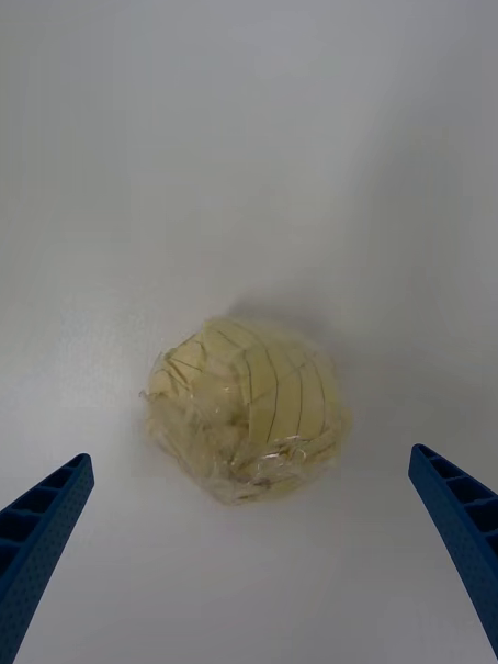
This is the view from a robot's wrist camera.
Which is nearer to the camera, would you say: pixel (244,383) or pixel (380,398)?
Pixel (244,383).
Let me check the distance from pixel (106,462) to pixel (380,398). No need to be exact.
12cm.
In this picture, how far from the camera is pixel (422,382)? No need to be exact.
19cm.
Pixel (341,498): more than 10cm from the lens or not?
Yes.
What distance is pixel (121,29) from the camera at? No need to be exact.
18cm.
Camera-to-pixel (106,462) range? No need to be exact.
18cm.
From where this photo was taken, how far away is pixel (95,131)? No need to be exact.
18cm.
